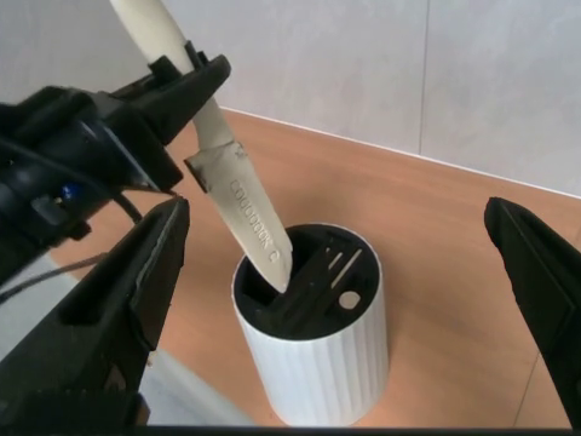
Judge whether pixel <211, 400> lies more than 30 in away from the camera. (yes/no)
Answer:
No.
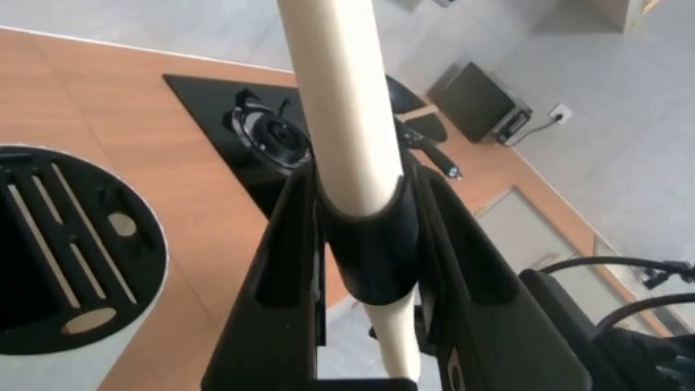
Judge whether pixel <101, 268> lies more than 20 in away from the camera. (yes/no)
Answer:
No.
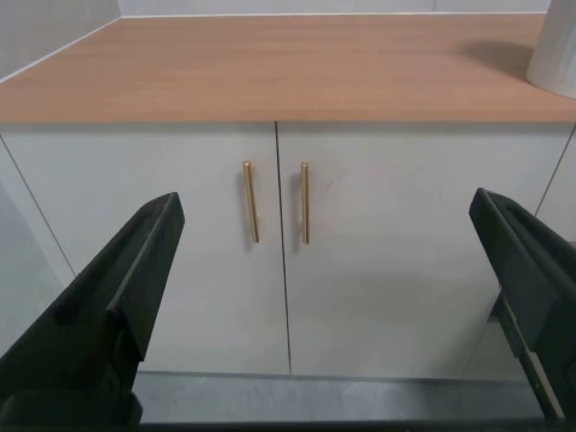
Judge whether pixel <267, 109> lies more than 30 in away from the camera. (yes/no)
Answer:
No.
